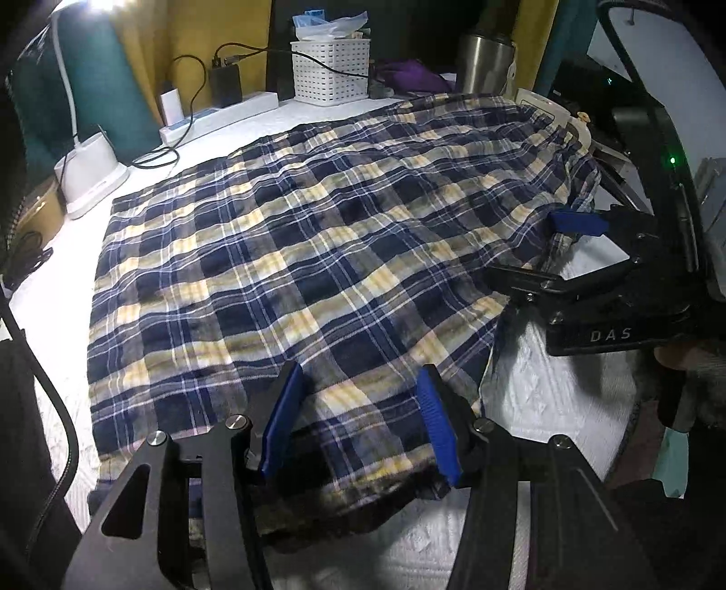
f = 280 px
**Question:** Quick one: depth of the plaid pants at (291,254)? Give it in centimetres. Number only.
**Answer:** 15.2

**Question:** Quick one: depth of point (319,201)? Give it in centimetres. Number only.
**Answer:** 17.4

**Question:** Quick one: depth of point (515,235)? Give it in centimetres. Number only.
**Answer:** 17.3

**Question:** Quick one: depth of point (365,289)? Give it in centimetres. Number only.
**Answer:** 13.9

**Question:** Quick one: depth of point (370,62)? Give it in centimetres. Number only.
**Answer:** 33.1

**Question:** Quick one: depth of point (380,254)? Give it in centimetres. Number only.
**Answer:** 15.2

